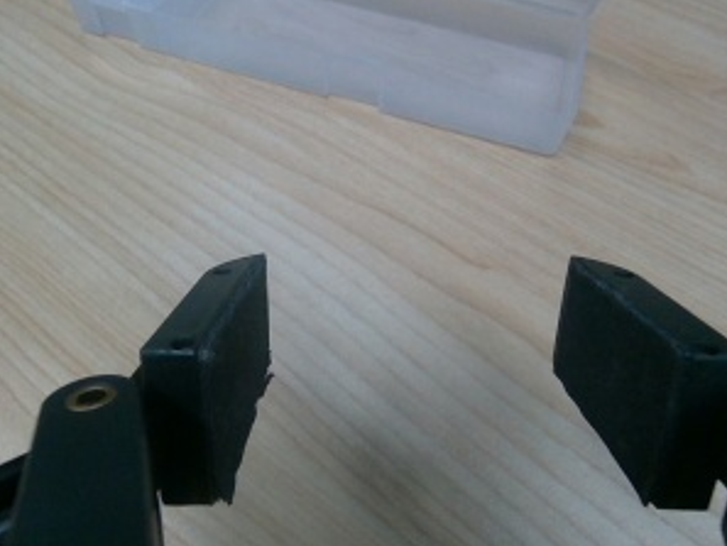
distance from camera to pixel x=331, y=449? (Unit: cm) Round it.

about 14 cm

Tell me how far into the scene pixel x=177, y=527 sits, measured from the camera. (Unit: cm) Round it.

about 13 cm

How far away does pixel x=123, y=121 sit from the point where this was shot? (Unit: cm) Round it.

about 20 cm

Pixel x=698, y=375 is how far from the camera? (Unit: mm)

about 64 mm

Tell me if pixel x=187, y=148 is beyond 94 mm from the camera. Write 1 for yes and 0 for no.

1

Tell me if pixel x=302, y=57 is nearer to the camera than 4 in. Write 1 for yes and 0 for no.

0

